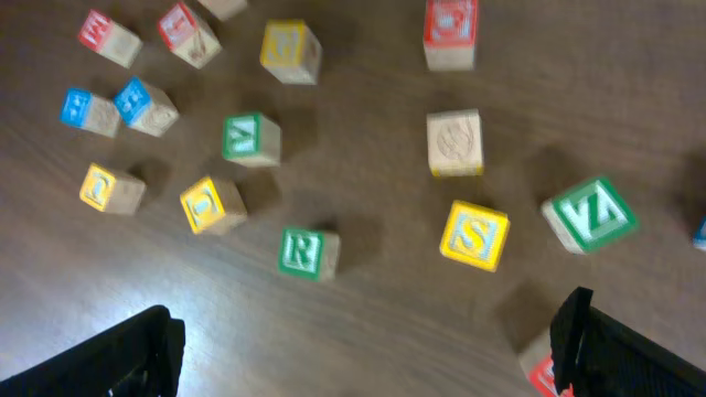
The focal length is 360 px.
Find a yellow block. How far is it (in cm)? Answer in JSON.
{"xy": [477, 225], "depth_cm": 20.1}
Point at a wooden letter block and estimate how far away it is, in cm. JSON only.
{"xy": [106, 38], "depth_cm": 31.3}
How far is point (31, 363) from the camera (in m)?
0.332
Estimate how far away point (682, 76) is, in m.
0.207
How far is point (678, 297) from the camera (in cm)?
19.5
